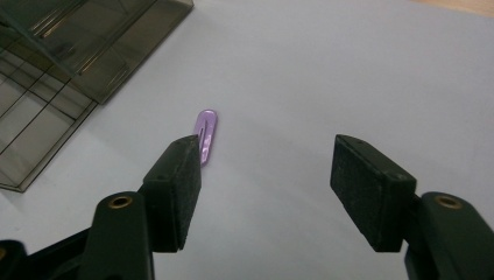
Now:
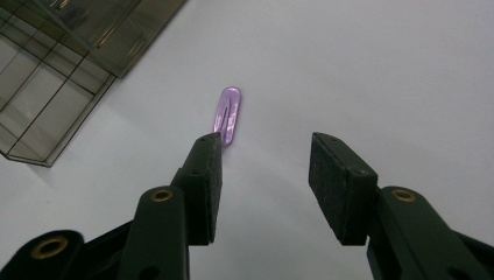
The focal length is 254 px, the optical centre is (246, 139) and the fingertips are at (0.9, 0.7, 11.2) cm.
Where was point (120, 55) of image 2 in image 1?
[103, 83]
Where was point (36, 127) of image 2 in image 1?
[13, 152]
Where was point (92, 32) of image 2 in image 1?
[75, 60]
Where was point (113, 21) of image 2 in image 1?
[96, 50]
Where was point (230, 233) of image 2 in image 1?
[205, 255]
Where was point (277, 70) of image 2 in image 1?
[253, 93]
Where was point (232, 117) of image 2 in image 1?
[208, 139]
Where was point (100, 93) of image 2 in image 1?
[81, 119]
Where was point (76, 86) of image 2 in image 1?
[57, 112]
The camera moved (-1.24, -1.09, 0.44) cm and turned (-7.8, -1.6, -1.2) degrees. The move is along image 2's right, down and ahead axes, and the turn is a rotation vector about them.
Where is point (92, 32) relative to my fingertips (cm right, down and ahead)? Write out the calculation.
Match in image 1: (75, 60)
Lens distortion: small
With the camera's turn undone = (75, 60) rotated by (7.8, 1.6, 1.2) degrees = (78, 18)
Disparity in x = 78 - 92 = -14 px
Pixels from centre = 78 - 246 = -168 px
Depth = (focal length × move right - pixels from centre × move ahead) / disparity = (254 × (-1.24) - (-168) × 0.44) / (-14) = (-314.96 - (-73.92)) / (-14) = -241.04 / (-14) = 17.2 cm
Right of the camera ≈ -10.5 cm
Down from the camera ≈ -7.4 cm
Offset = (right, down, depth) - fingertips = (-10.5, -7.4, 17.2) - (0.9, 0.7, 11.2) = (-11.4, -8.1, 6.0) cm
Between the fingers? no
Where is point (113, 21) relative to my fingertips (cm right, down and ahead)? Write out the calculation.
Match in image 1: (96, 50)
Lens distortion: small
With the camera's turn undone = (96, 50) rotated by (7.8, 1.6, 1.2) degrees = (99, 8)
Disparity in x = 99 - 113 = -14 px
Pixels from centre = 99 - 246 = -147 px
Depth = (focal length × move right - pixels from centre × move ahead) / disparity = (254 × (-1.24) - (-147) × 0.44) / (-14) = (-314.96 - (-64.68)) / (-14) = -250.28 / (-14) = 17.9 cm
Right of the camera ≈ -9.5 cm
Down from the camera ≈ -8.4 cm
Offset = (right, down, depth) - fingertips = (-9.5, -8.4, 17.9) - (0.9, 0.7, 11.2) = (-10.4, -9.1, 6.7) cm
Between the fingers? no
